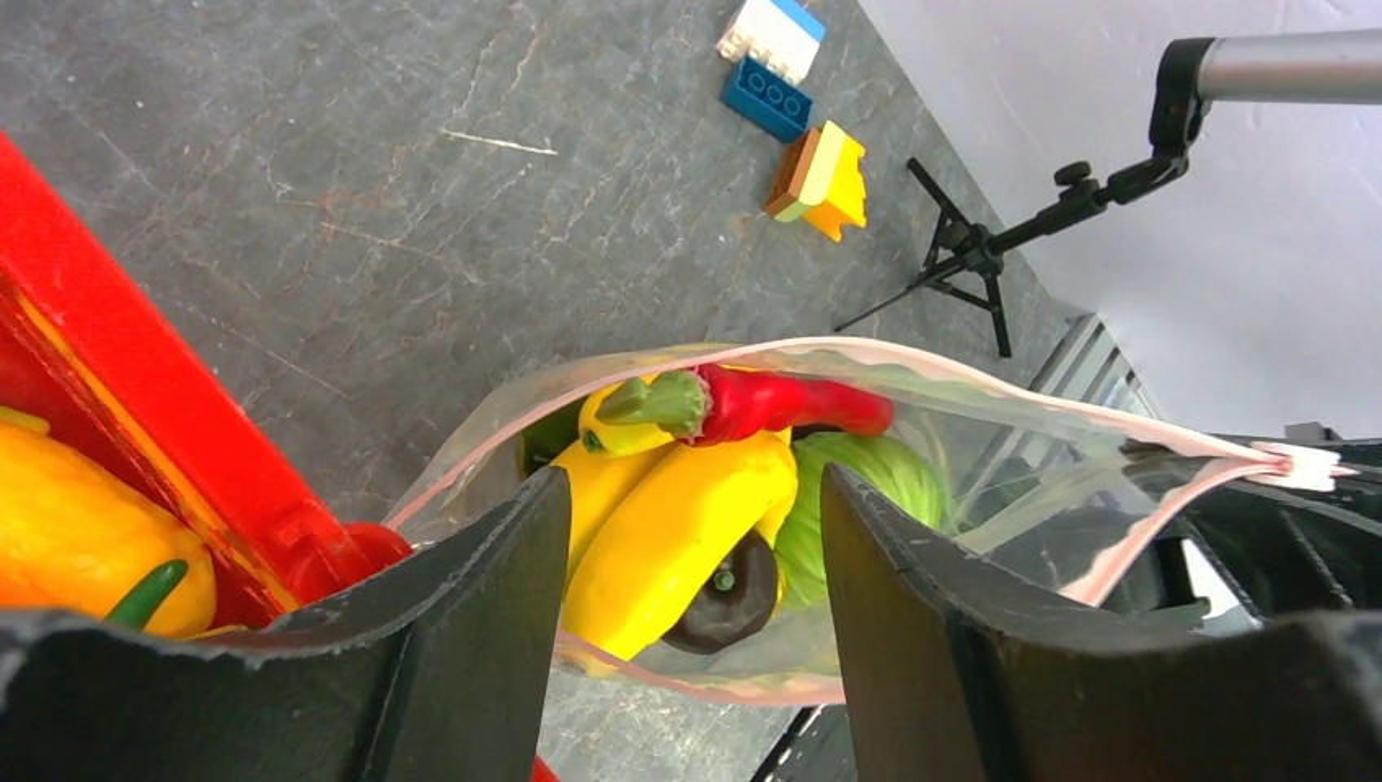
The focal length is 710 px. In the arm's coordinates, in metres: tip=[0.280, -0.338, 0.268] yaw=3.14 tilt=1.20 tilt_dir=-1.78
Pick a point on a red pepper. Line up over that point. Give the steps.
Red pepper: at (713, 406)
Where the gripper would land: (466, 546)
Error right in the image ~ 0.029 m
Error up in the image ~ 0.030 m
Image right, in the arm's axes = (cos(yaw), sin(yaw)) = (cos(3.14), sin(3.14)) = (-1.000, 0.002)
Image up, in the arm's axes = (-sin(yaw), cos(yaw)) = (-0.002, -1.000)
Move = error right * image right + error up * image up = 0.029 * (-1.000, 0.002) + 0.030 * (-0.002, -1.000) = (-0.029, -0.030) m
New position = tip + move = (0.280, -0.338) + (-0.029, -0.030) = (0.251, -0.368) m
Length of the move = sqrt((-0.029)**2 + (-0.030)**2) = 0.042 m
Lined up before the move (within 0.02 m)? 0.042 >= 0.02, so no
